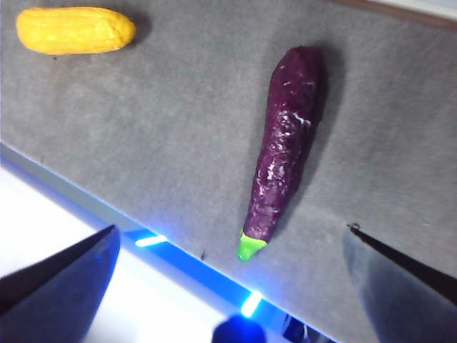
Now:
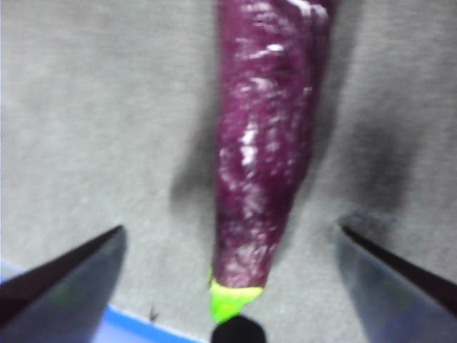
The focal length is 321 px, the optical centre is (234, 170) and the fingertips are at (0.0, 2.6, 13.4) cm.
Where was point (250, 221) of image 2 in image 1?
[266, 206]
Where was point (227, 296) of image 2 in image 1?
[248, 243]
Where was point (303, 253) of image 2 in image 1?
[291, 233]
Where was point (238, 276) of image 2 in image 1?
[256, 233]
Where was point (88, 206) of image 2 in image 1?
[180, 188]
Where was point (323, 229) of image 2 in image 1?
[303, 221]
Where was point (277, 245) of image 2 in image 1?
[277, 221]
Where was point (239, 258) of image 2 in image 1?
[258, 223]
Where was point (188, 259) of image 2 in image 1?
[229, 226]
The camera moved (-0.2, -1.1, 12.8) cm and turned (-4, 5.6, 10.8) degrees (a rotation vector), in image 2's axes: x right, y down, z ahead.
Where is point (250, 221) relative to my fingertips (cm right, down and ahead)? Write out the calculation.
Same point in image 1: (266, 206)
Lens distortion: small
Without the rotation = (266, 206) rotated by (4, -5.6, -10.8) degrees = (239, 180)
Parallax in y = 180 - 221 = -41 px
Pixels from centre = 180 - 170 = 10 px
Depth = (focal length · move down - pixels from centre · move ahead) / parallax = (321 · (-1.1) - 10 · 12.8) / (-41) = (-353.1 - 128) / (-41) = -481.1 / (-41) = 11.7 cm
Right of the camera = (x - centre x) · depth / focal length = (250 - 234) · 11.7 / 321 = 0.6 cm
Down from the camera = (y - centre y) · depth / focal length = (221 - 170) · 11.7 / 321 = 1.9 cm
Offset = (right, down, depth) - fingertips = (0.6, 1.9, 11.7) - (0.0, 2.6, 13.4) = (0.6, -0.7, -1.7) cm
Between the fingers? maybe
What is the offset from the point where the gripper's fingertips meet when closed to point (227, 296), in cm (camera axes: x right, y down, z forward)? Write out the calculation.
Same point in image 1: (248, 243)
Lens distortion: small
Without the rotation = (248, 243) rotated by (4, -5.6, -10.8) degrees = (228, 219)
Parallax in y = 219 - 296 = -77 px
Pixels from centre = 219 - 170 = 49 px
Depth = (focal length · move down - pixels from centre · move ahead) / parallax = (321 · (-1.1) - 49 · 12.8) / (-77) = (-353.1 - 627.2) / (-77) = -980.3 / (-77) = 12.7 cm
Right of the camera = (x - centre x) · depth / focal length = (227 - 234) · 12.7 / 321 = -0.3 cm
Down from the camera = (y - centre y) · depth / focal length = (296 - 170) · 12.7 / 321 = 5.0 cm
Offset = (right, down, depth) - fingertips = (-0.3, 5.0, 12.7) - (0.0, 2.6, 13.4) = (-0.3, 2.4, -0.7) cm
Between the fingers? no
